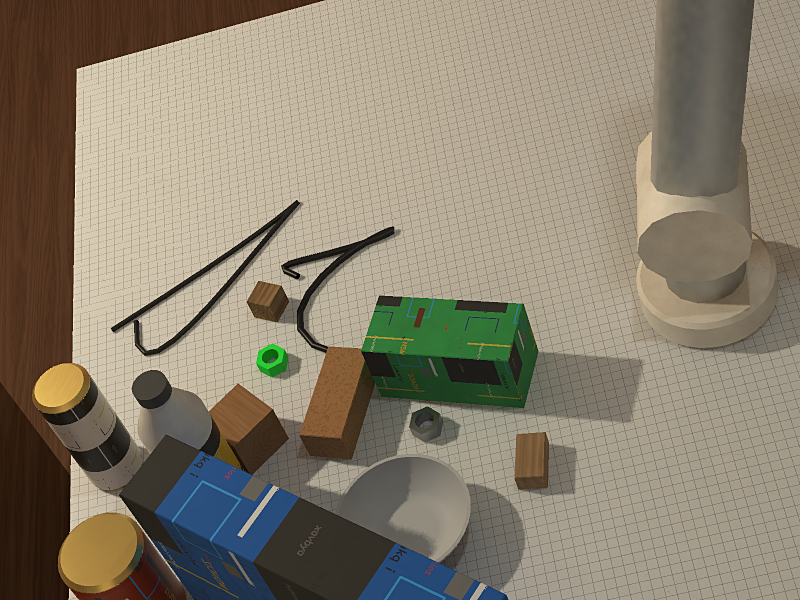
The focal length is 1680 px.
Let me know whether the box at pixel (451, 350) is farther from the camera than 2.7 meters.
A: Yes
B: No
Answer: B
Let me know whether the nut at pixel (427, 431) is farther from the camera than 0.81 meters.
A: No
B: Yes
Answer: B
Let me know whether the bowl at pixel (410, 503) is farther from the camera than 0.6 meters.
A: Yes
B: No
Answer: A
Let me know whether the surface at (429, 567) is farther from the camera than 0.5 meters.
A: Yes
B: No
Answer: A
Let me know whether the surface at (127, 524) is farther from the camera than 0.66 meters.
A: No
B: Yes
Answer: B
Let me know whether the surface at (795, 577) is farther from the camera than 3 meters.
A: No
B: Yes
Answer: A
